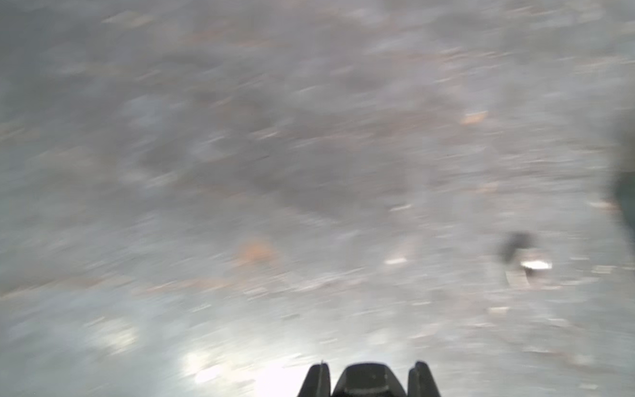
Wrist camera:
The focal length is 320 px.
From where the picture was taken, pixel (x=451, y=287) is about 0.181 meters away.
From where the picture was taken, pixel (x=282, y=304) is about 0.169 meters away.
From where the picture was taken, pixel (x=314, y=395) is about 0.078 meters away.
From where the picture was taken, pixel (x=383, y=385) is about 0.083 meters away.
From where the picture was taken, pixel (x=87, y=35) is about 0.153 meters away.
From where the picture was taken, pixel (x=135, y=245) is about 0.159 meters away.
